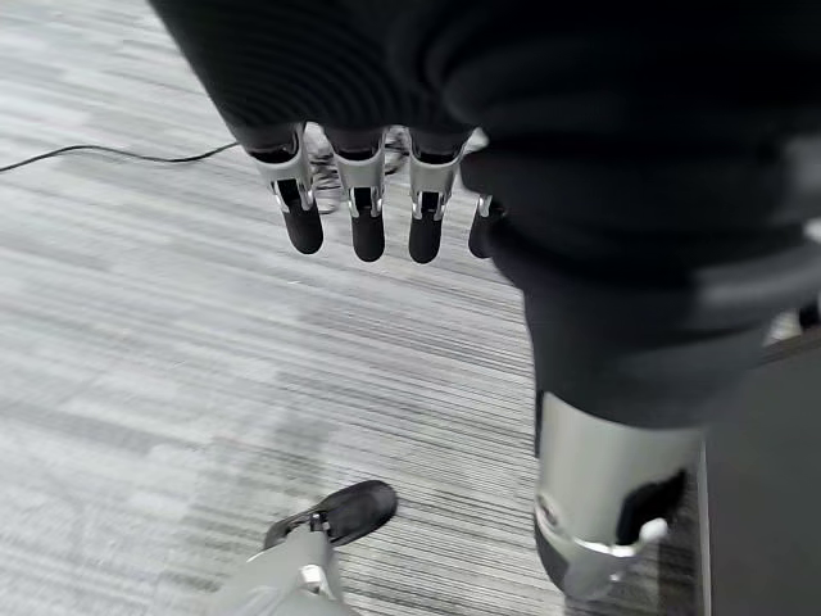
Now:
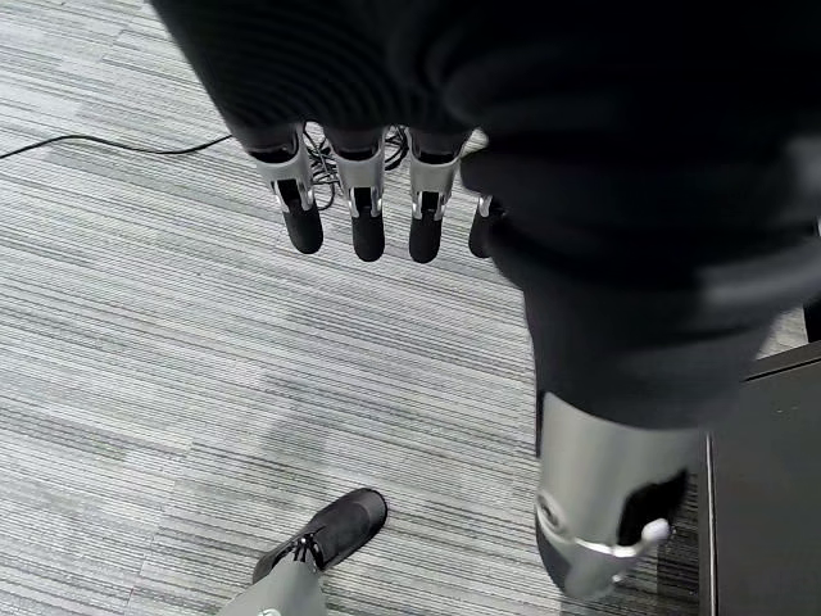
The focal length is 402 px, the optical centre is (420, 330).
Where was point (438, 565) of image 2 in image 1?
[448, 550]
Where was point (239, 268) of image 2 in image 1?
[250, 271]
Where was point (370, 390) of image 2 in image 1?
[378, 386]
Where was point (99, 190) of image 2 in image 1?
[111, 197]
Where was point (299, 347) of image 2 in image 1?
[310, 345]
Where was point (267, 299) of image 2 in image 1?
[278, 300]
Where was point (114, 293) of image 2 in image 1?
[131, 296]
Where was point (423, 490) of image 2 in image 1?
[432, 480]
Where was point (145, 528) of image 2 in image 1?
[171, 517]
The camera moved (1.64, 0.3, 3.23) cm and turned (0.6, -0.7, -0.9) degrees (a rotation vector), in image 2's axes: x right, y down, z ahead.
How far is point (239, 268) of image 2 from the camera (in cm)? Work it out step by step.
Same point in image 1: (250, 271)
Lens distortion: small
Without the rotation = (250, 271) rotated by (-0.6, 0.7, 0.9) degrees = (257, 273)
Shift in x = 257 - 239 = 18 px
Pixels from centre = 257 - 420 = -163 px
Depth = (focal length × move right - pixels from centre × move ahead) / shift = (402 × 1.64 - (-163) × 3.23) / 18 = (659.28 - (-526.49)) / 18 = 1185.77 / 18 = 65.9 cm
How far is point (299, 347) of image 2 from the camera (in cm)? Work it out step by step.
Same point in image 1: (310, 345)
Lens distortion: small
Without the rotation = (310, 345) rotated by (-0.6, 0.7, 0.9) degrees = (315, 347)
Shift in x = 315 - 299 = 16 px
Pixels from centre = 315 - 420 = -105 px
Depth = (focal length × move right - pixels from centre × move ahead) / shift = (402 × 1.64 - (-105) × 3.23) / 16 = (659.28 - (-339.15)) / 16 = 998.43 / 16 = 62.4 cm
